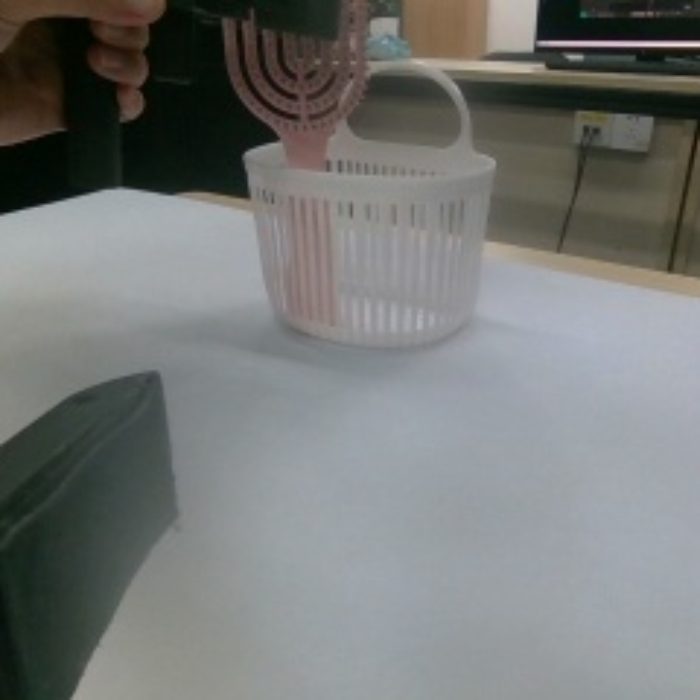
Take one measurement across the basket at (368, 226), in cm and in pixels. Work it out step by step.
Real size ≈ 12.7 cm
Edge pixels: (258, 225), (491, 189)
Apparent size = √((491 − 258)² + (225 − 189)²) = 236 px
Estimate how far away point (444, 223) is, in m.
0.317
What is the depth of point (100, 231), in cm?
53.2
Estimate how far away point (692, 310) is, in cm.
39.4
